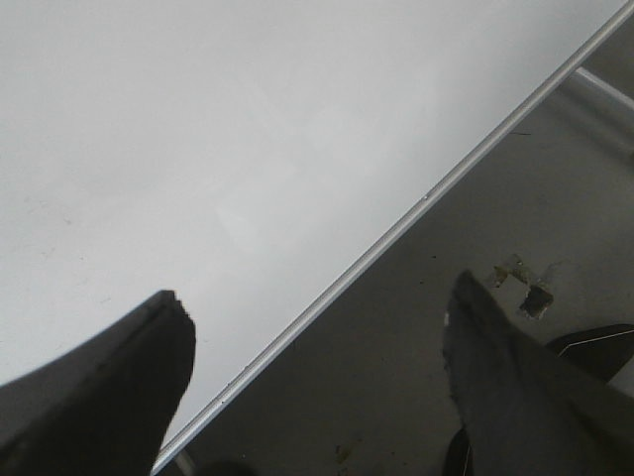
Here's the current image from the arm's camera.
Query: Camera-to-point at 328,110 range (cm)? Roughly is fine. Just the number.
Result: 39
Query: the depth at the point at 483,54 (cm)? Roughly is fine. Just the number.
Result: 44
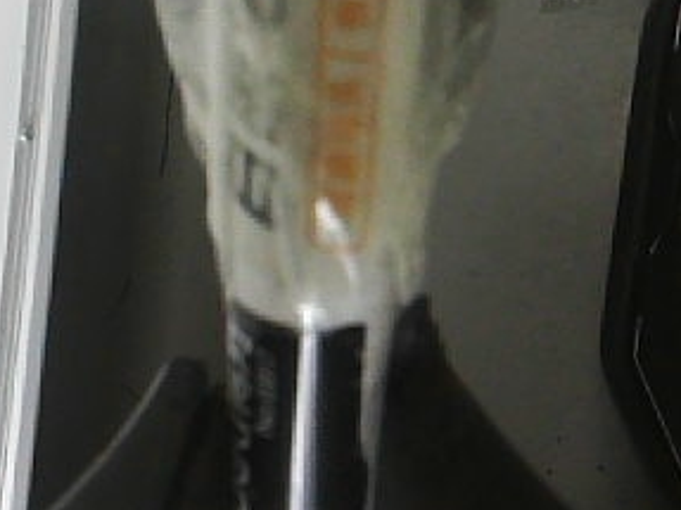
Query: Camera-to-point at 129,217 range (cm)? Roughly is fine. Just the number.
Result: 102
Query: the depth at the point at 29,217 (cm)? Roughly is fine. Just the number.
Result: 37
